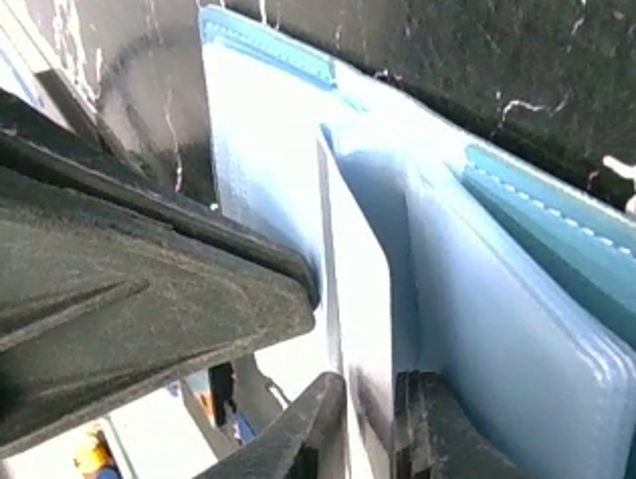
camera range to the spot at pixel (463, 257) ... 117 millimetres
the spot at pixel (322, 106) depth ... 150 millimetres
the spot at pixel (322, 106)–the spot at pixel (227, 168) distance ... 52 millimetres
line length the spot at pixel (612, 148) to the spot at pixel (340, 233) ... 63 millimetres
